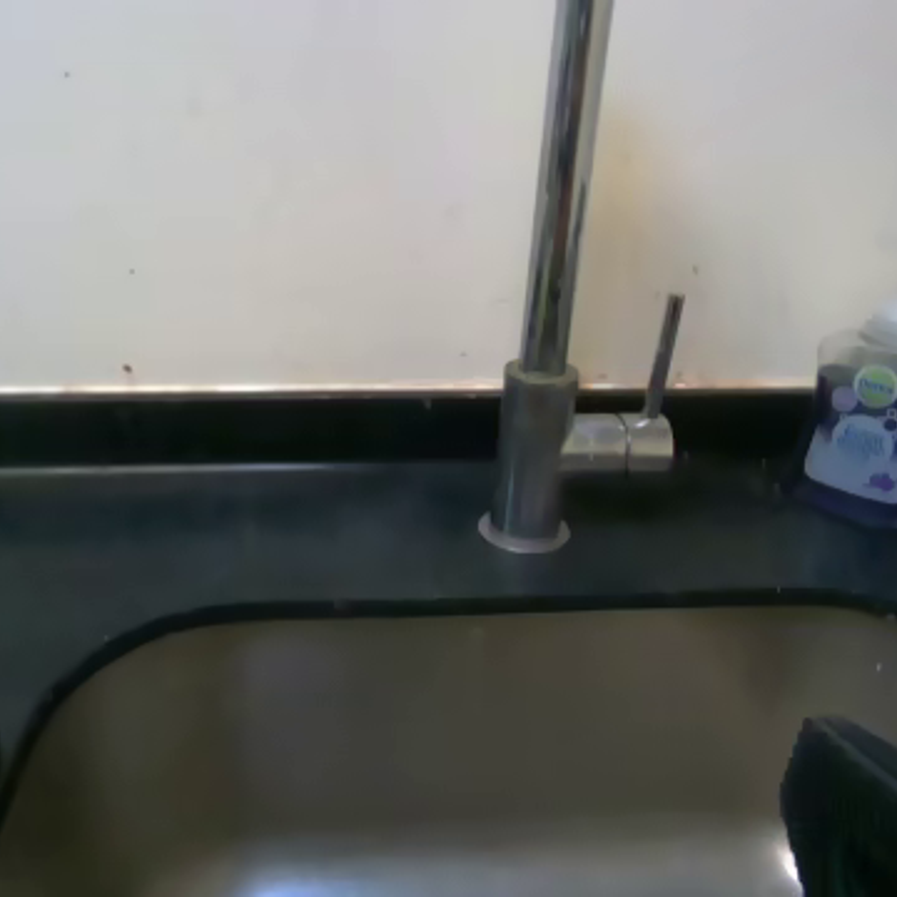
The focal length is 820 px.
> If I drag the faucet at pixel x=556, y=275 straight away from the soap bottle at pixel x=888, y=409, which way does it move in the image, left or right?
left
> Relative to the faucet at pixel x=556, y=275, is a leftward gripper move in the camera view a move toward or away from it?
away from
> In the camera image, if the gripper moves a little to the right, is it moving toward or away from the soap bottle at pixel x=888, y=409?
toward
